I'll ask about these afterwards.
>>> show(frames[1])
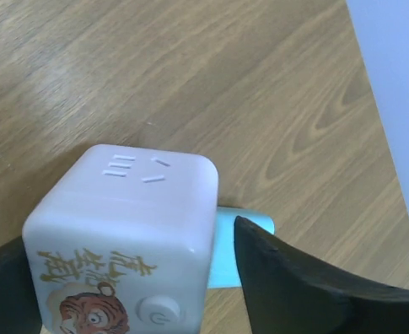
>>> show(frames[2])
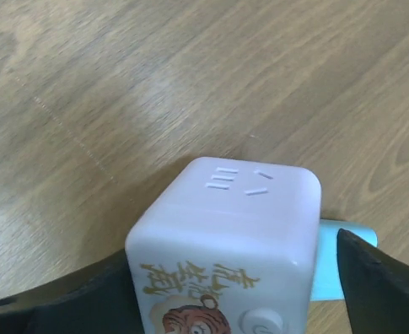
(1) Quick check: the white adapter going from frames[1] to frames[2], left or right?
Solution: right
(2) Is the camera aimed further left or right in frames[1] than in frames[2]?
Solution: right
